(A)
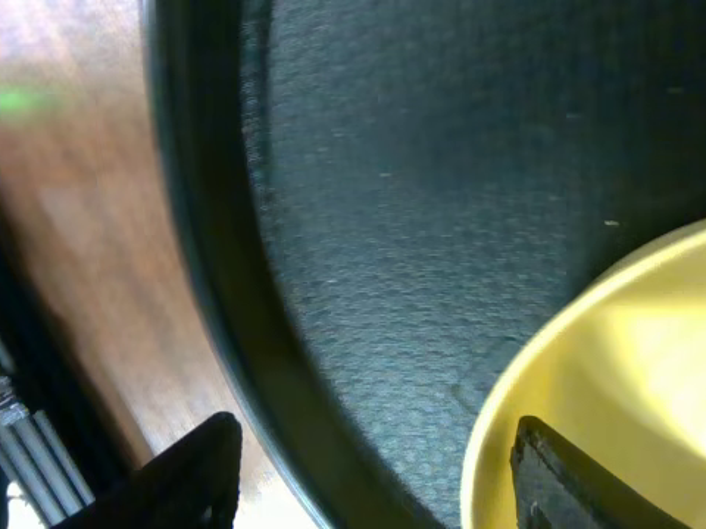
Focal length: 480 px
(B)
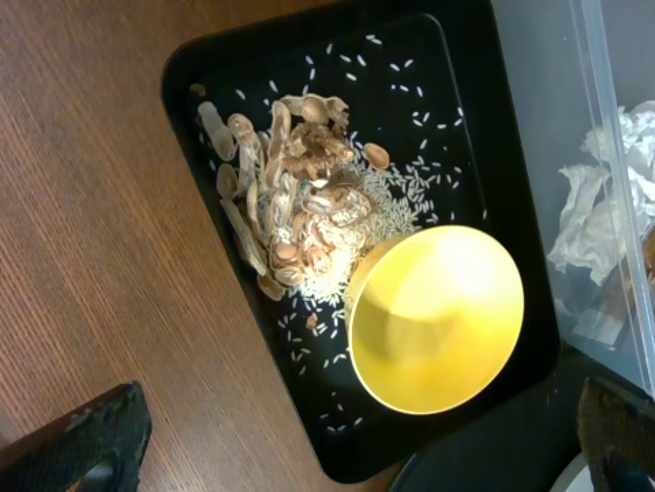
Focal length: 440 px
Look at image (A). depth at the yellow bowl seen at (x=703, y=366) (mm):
101
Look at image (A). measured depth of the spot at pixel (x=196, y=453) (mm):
75
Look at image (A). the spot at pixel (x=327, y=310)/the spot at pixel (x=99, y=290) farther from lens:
spot at pixel (x=99, y=290)
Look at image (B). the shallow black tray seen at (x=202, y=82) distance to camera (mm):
249
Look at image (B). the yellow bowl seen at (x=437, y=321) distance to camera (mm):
306
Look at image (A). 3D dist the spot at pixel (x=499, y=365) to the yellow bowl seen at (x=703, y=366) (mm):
47
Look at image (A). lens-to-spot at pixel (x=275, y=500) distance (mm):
189
